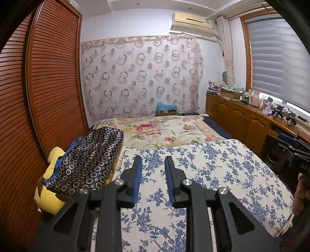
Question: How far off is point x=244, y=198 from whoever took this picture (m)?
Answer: about 0.218 m

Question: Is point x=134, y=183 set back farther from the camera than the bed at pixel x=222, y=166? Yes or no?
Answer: no

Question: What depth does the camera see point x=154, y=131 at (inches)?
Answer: about 47.8 in

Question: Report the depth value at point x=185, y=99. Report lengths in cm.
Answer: about 218.4 cm

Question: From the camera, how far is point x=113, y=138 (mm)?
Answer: about 406 mm

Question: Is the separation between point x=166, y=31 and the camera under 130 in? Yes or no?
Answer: yes

